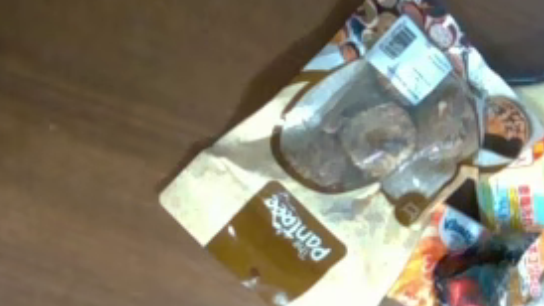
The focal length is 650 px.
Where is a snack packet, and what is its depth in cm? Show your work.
Pixel: (304, 195)
Opposite edges: (239, 276), (475, 52)
Size in the image = √((475 - 239)² + (276 - 52)²) = 325 px
Real size ≈ 22.1 cm
Distance = focal length × real size / size in the image = 650 × 22.1 / 325 = 44.2 cm
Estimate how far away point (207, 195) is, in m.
0.423
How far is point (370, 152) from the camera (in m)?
0.427
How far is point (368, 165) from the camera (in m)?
0.427
